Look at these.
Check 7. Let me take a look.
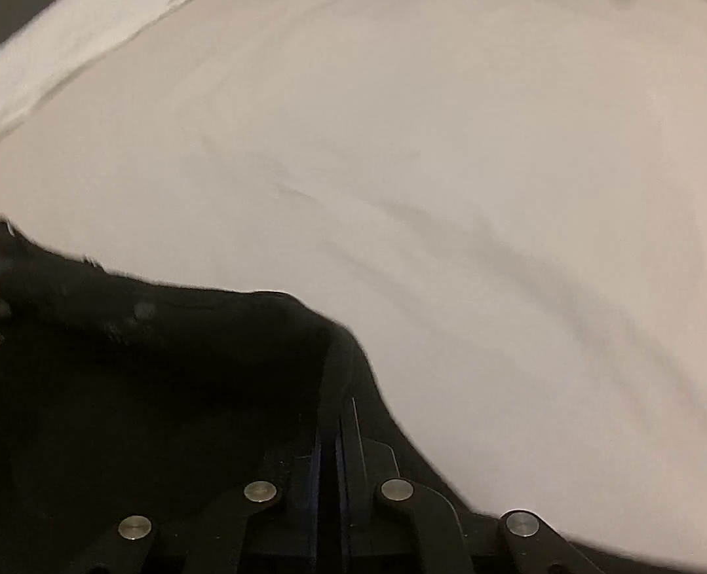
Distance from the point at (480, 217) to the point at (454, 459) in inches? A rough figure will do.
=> 5 inches.
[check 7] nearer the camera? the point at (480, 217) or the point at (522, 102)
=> The point at (480, 217).
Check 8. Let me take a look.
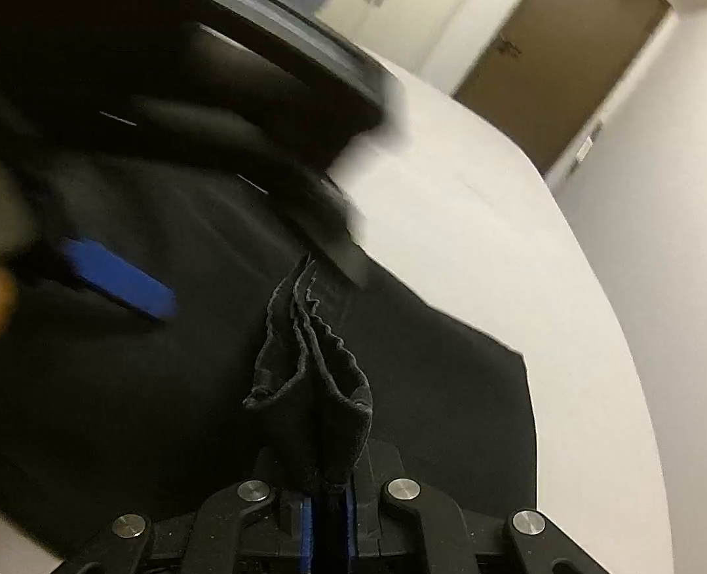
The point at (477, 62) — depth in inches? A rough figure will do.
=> 87 inches.
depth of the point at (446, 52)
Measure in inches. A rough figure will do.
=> 81 inches.
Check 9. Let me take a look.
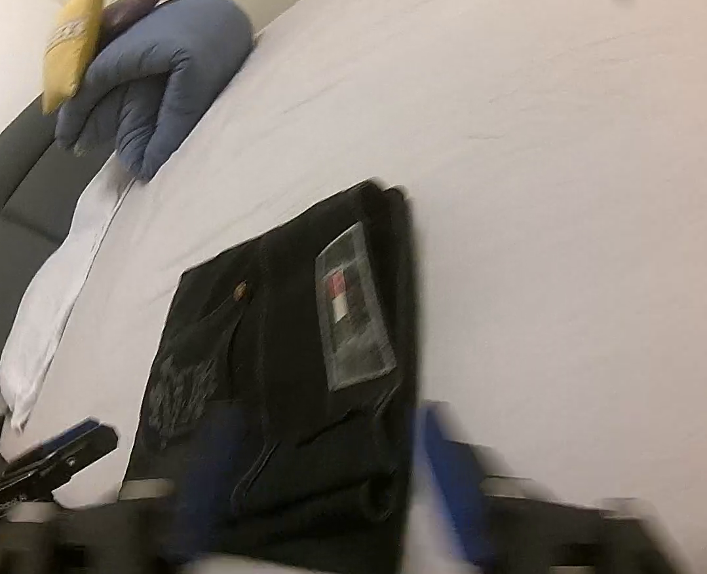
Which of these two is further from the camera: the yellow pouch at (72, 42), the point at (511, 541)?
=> The yellow pouch at (72, 42).
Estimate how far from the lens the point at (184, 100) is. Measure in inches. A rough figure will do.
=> 36 inches.
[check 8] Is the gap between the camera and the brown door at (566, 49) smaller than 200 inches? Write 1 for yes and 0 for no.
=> 1
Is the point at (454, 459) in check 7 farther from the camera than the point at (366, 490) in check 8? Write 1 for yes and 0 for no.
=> 1
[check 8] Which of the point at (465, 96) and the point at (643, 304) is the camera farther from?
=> The point at (465, 96).
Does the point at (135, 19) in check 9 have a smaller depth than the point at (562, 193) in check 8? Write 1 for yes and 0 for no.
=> 1
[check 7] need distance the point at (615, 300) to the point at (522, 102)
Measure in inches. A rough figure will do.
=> 7 inches.
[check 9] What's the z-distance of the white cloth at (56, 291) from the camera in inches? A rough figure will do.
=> 41 inches.
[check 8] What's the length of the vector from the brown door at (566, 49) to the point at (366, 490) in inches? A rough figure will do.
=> 112 inches.
